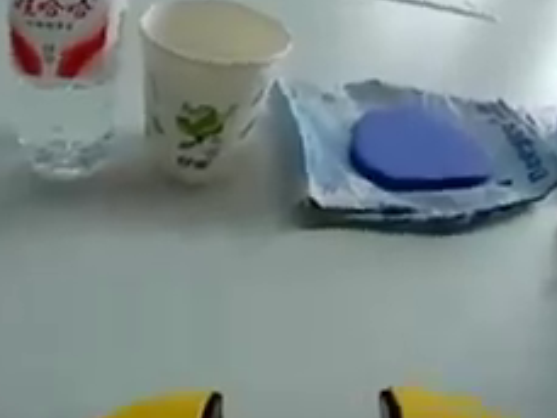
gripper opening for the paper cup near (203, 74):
6 centimetres
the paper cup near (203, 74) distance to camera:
22 centimetres
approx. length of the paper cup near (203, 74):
9 centimetres
